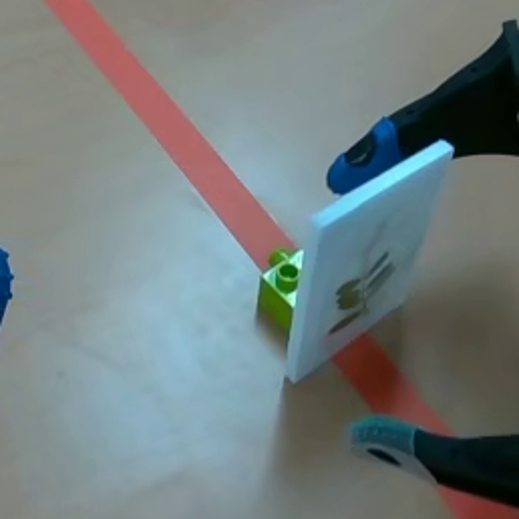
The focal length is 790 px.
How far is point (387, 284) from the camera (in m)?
0.292
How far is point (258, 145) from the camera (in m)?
0.360
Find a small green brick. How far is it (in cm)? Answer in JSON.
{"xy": [278, 286], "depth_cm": 30.4}
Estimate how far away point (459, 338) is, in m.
0.313
